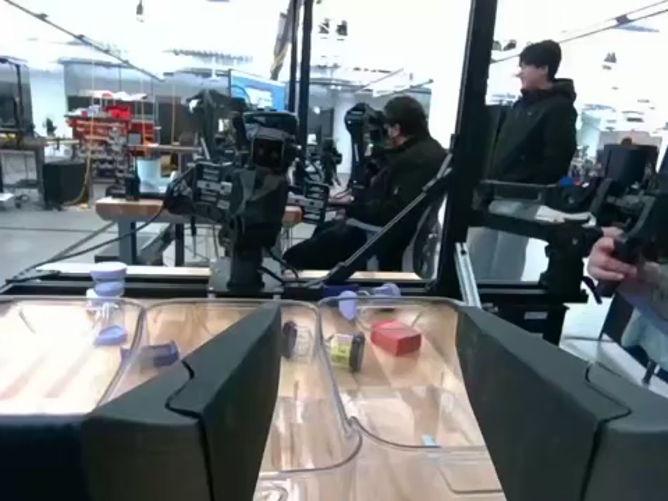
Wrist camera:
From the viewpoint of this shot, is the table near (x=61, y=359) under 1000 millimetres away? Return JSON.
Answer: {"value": true}
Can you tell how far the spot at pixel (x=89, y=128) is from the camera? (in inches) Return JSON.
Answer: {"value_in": 168.0}
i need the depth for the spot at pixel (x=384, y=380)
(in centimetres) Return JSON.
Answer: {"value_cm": 51.4}
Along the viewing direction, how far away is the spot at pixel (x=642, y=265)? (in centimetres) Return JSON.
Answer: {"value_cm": 53.7}
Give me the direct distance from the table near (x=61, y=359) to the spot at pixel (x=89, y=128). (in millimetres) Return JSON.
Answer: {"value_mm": 4443}
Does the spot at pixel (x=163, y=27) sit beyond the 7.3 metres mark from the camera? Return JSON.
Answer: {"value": false}
